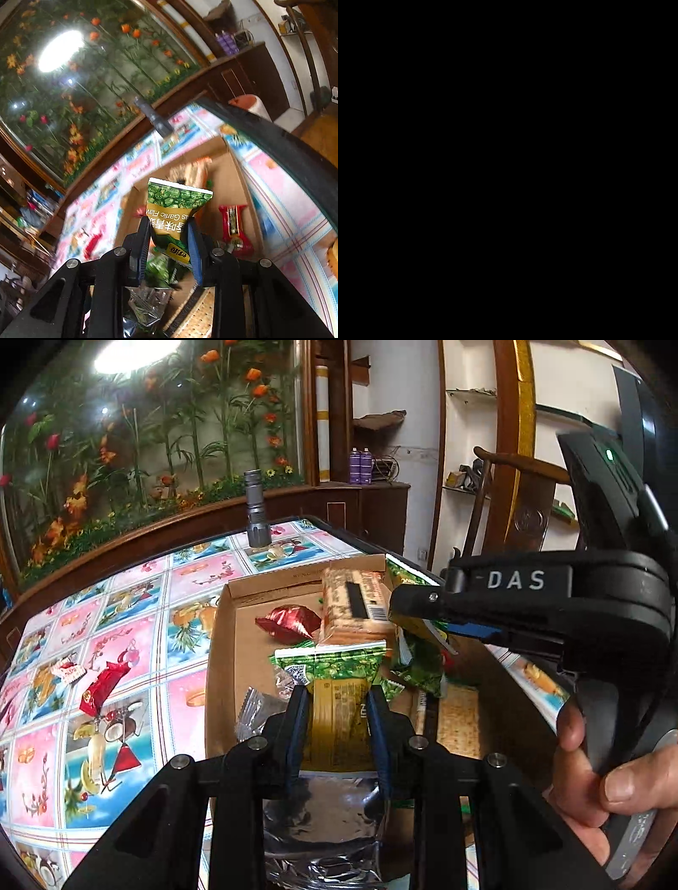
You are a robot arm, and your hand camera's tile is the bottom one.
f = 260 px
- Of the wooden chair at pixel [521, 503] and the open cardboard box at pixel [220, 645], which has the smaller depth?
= open cardboard box
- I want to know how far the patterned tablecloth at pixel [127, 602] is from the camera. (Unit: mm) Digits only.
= 329
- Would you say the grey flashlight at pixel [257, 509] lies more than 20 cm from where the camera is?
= Yes
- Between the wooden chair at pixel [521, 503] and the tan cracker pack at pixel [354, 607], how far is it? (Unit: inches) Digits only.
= 28.5
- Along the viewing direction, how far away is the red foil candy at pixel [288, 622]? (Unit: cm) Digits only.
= 21.8
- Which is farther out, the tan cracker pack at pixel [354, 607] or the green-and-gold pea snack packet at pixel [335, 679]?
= tan cracker pack
